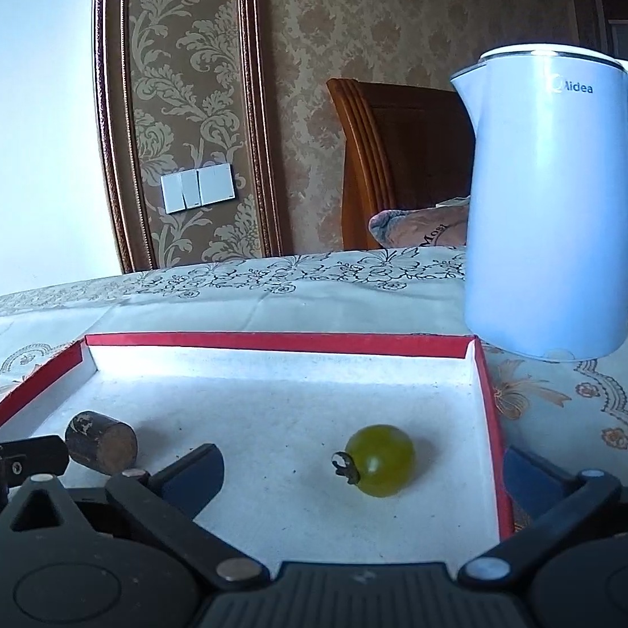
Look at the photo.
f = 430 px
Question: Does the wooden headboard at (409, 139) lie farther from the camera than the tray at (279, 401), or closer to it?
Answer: Farther.

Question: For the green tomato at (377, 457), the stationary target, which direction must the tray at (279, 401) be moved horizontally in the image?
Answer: Right.

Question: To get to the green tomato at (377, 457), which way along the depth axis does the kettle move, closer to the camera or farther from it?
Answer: Closer.

